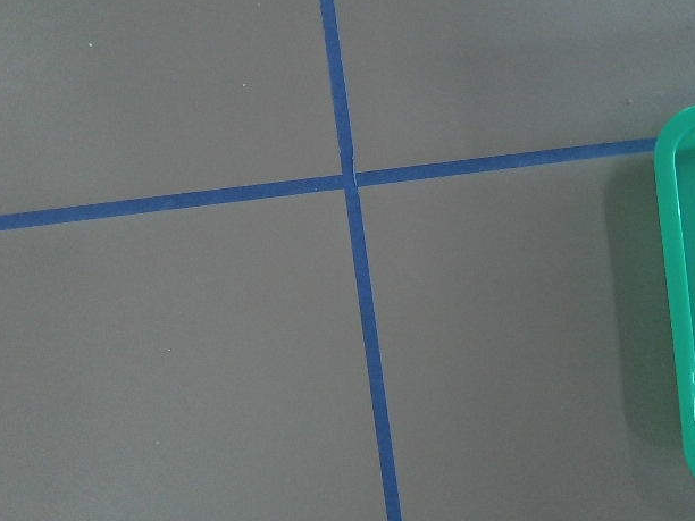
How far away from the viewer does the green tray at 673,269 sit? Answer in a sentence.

The depth is 34.6 centimeters.

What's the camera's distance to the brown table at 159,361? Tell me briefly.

Roughly 36.2 centimeters from the viewpoint.

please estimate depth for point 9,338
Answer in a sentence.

Its depth is about 35.6 centimeters.

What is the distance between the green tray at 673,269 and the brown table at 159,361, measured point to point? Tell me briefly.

About 35.1 centimeters apart.

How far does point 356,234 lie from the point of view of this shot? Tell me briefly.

About 36.9 centimeters from the camera.

